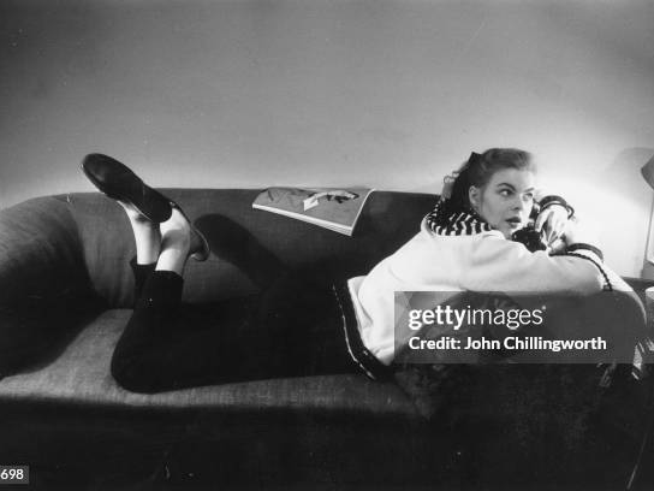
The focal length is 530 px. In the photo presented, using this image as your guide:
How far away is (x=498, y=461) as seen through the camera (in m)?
1.06

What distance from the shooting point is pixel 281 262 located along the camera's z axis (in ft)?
4.60

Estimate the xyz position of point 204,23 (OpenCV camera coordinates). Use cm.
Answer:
(-32, -58, 138)

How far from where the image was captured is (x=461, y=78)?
139 cm

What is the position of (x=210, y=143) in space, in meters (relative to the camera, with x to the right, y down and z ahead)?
(-0.32, -0.28, 1.47)

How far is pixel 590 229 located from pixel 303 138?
0.79 m

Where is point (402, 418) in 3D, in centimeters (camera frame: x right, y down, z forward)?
(15, 34, 104)

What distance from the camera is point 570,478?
1077mm

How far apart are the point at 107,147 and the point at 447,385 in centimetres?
108

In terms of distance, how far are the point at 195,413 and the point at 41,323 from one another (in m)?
0.42

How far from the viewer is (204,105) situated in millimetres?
1439

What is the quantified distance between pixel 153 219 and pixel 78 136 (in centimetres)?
44

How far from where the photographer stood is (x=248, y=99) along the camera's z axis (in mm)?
1437

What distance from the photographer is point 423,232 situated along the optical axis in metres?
1.14

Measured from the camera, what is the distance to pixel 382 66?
4.60 feet

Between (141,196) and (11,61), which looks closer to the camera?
(141,196)

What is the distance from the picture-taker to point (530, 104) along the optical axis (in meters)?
1.38

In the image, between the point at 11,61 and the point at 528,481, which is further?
the point at 11,61

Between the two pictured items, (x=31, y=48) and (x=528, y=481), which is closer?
(x=528, y=481)

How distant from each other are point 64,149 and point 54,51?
10.1 inches

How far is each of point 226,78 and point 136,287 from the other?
60cm
